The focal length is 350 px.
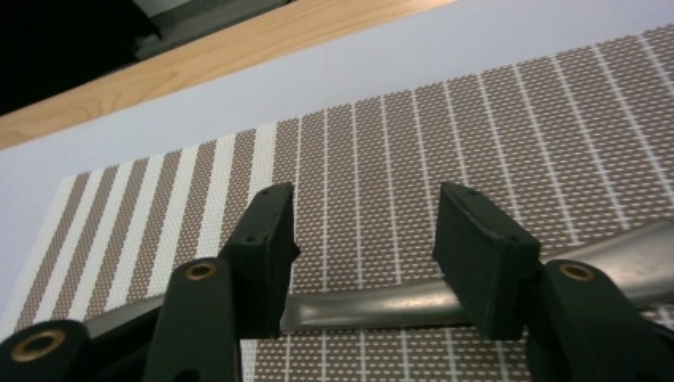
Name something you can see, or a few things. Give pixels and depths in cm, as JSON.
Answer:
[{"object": "silver utensil", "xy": [366, 306], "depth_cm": 10.7}, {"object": "brown striped placemat", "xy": [477, 144], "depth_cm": 12.4}]

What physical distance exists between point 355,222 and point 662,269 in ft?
0.271

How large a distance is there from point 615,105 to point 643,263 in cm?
6.4

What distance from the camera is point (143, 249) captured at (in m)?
0.159

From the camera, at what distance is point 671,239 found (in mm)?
74

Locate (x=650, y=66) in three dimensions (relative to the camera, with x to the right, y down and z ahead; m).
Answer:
(0.105, -0.041, 0.115)

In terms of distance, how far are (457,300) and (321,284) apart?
4.8 cm

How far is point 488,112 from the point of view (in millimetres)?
128

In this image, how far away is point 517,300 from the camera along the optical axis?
7.0 centimetres

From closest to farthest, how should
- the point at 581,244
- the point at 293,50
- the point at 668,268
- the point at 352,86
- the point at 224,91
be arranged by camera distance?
the point at 668,268 < the point at 581,244 < the point at 352,86 < the point at 224,91 < the point at 293,50

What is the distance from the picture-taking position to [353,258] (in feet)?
0.397

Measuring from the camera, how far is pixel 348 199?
0.132 metres

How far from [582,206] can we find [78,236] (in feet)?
0.735

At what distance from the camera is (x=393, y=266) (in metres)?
0.115

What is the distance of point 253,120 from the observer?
172 millimetres

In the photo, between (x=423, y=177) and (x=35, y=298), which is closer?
(x=423, y=177)

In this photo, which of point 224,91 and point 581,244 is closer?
point 581,244

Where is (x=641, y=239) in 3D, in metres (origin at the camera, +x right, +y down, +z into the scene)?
(0.068, 0.011, 0.076)
